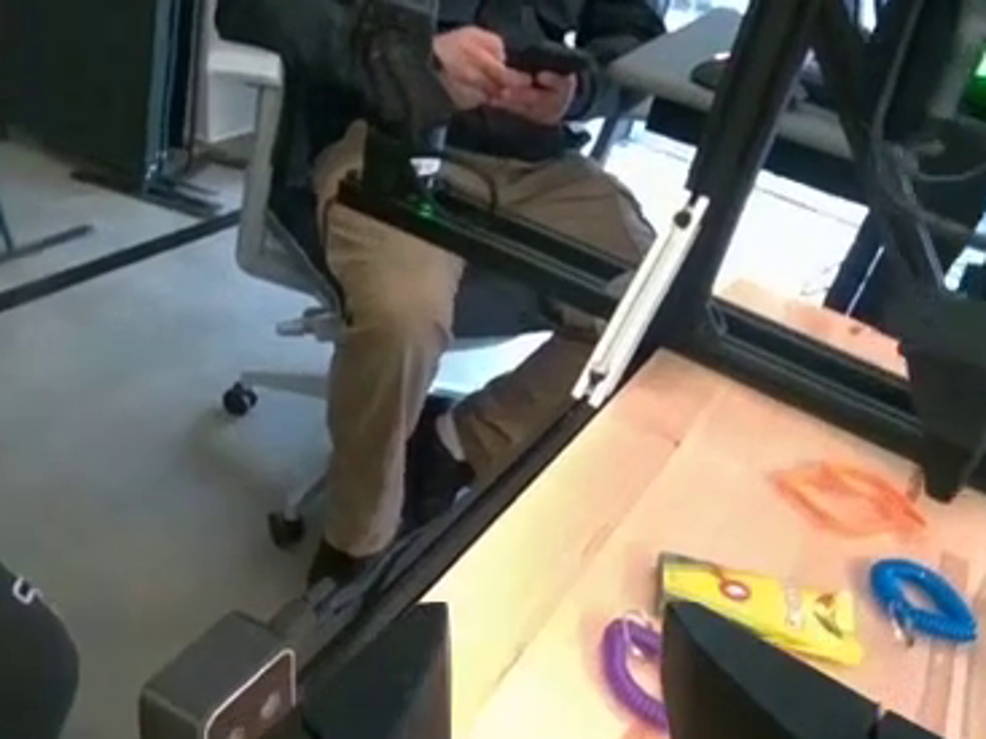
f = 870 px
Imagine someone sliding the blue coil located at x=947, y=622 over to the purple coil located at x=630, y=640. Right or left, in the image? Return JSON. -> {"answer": "left"}
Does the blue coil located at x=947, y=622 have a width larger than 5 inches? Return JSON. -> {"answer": false}
